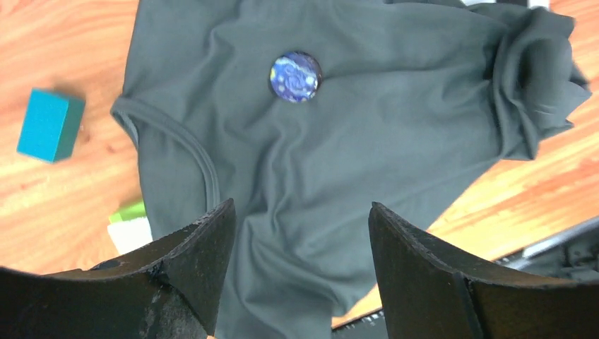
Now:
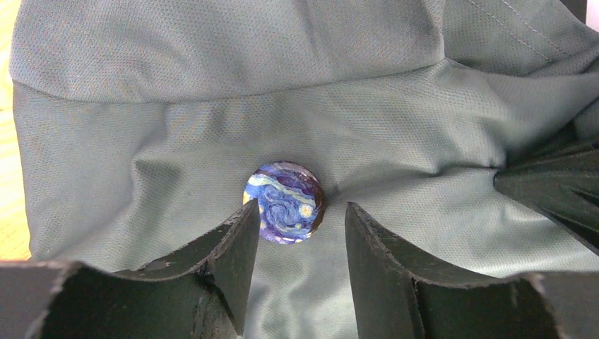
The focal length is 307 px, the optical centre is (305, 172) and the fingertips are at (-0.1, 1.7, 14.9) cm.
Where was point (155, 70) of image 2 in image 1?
out of view
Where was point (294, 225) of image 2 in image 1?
[302, 89]
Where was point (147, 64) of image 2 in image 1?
out of view
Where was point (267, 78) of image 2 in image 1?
out of view
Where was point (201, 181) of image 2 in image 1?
[246, 58]
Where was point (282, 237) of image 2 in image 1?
[293, 96]
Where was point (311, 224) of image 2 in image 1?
[312, 89]
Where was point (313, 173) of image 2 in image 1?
[317, 60]
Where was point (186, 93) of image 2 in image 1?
out of view
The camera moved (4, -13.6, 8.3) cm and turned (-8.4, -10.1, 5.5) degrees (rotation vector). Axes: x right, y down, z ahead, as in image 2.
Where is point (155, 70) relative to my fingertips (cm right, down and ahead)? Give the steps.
Match in image 1: out of view, so can't triangulate
Depth ≈ 13.2 cm
Right of the camera = (x - centre x) * depth / focal length = (155 - 305) * 13.2 / 307 = -6.4 cm
Down from the camera = (y - centre y) * depth / focal length = (70 - 172) * 13.2 / 307 = -4.4 cm
Offset = (right, down, depth) - fingertips = (-6.4, -4.4, 13.2) - (-0.1, 1.7, 14.9) = (-6.3, -6.1, -1.7) cm
Between the fingers? no
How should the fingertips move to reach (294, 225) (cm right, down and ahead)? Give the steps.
Match in image 1: (302, 89)
Lens distortion: small
With the camera's turn undone = (302, 89) rotated by (8.4, 10.1, -5.5) degrees = (347, 35)
Disparity in y = 35 - 225 = -190 px
Pixels from centre = 35 - 172 = -137 px
Depth = (focal length * move down - pixels from centre * move ahead) / disparity = (307 * (-13.6) - (-137) * 8.3) / (-190) = (-4175.2 - (-1137.1)) / (-190) = -3038.1 / (-190) = 16.0 cm
Right of the camera = (x - centre x) * depth / focal length = (294 - 305) * 16.0 / 307 = -0.6 cm
Down from the camera = (y - centre y) * depth / focal length = (225 - 172) * 16.0 / 307 = 2.8 cm
Offset = (right, down, depth) - fingertips = (-0.6, 2.8, 16.0) - (-0.1, 1.7, 14.9) = (-0.5, 1.1, 1.1) cm
Between the fingers? maybe
